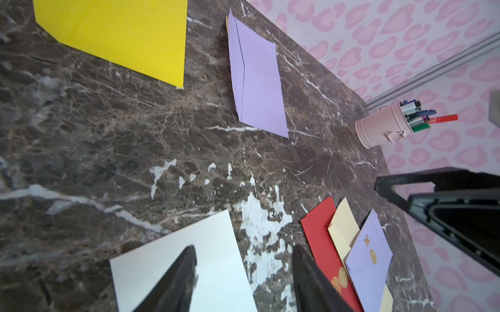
**Which gripper side, right or left, should face the purple envelope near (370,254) for a sideways push, as the camera sees it?**
right

**When listing objects in order starting from the image's right edge, does the gold seal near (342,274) come before or after the gripper?**
before

**If the hand sits mid-frame, which side of it, right or left, has less room to spare because of the gold seal?**
right

